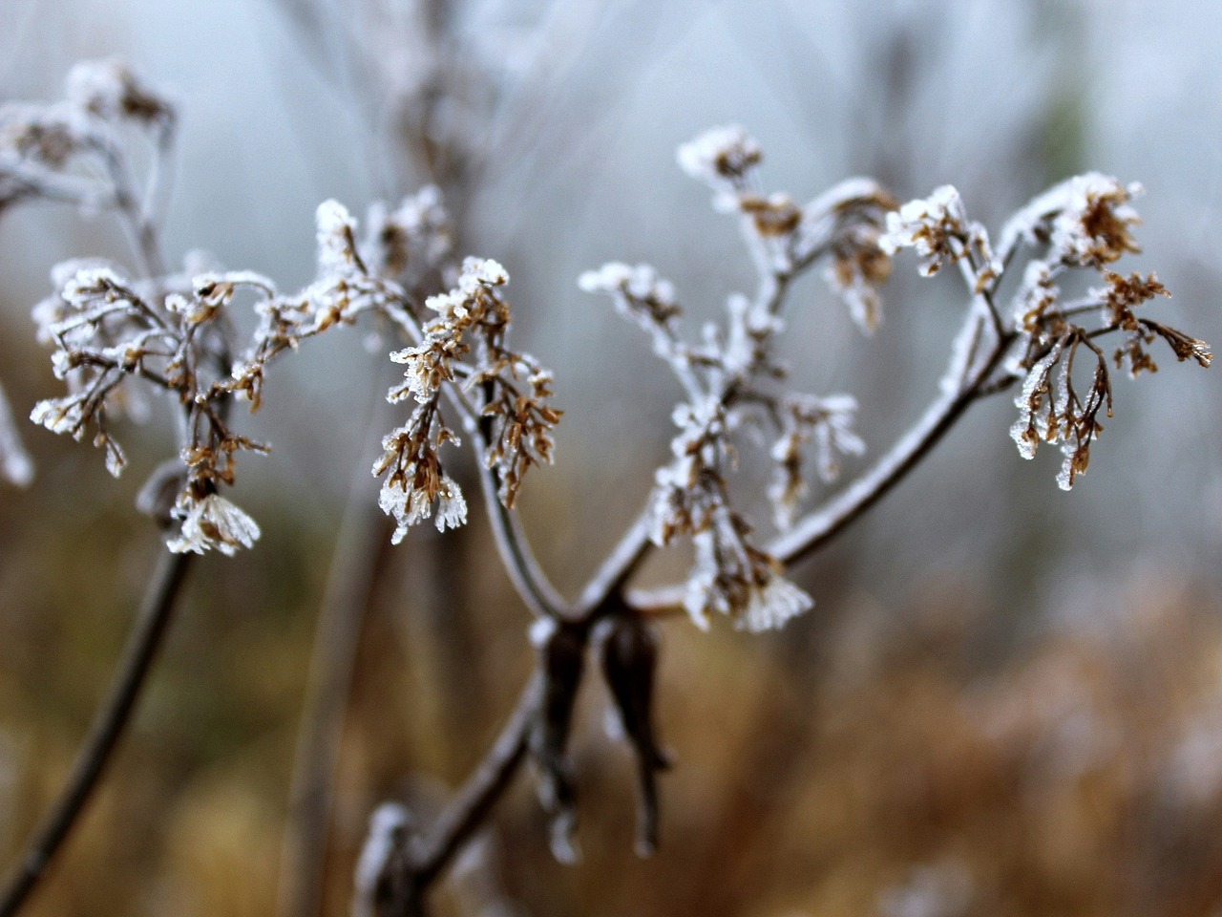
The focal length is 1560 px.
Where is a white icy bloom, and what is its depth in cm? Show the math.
Position in the image: (1079, 221)
Endpoints: (1000, 234), (1135, 210)
Span in the image = √((1135 - 1000)² + (234 - 210)²) = 137 px
Real span ≈ 1.6 cm
Depth = focal length × real span / span in the image = 1560 × 1.6 / 137 = 18.2 cm
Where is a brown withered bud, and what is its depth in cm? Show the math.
Position in the image: (637, 711)
Endpoints: (624, 615), (654, 850)
Span in the image = √((654 - 624)² + (850 - 615)²) = 237 px
Real span ≈ 3.3 cm
Depth = focal length × real span / span in the image = 1560 × 3.3 / 237 = 21.7 cm
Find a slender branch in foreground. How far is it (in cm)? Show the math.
Position in the image: (869, 481)
Endpoints: (642, 610), (1012, 343)
Span in the image = √((1012 - 642)² + (610 - 343)²) = 456 px
Real span ≈ 5.8 cm
Depth = focal length × real span / span in the image = 1560 × 5.8 / 456 = 19.8 cm
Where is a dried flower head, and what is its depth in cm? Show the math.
Position in the image: (115, 92)
Endpoints: (69, 74), (173, 114)
Span in the image = √((173 - 69)² + (114 - 74)²) = 111 px
Real span ≈ 1.7 cm
Depth = focal length × real span / span in the image = 1560 × 1.7 / 111 = 23.9 cm
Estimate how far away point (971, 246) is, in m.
0.18
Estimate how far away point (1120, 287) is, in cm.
17.6
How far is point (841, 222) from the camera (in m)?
0.22
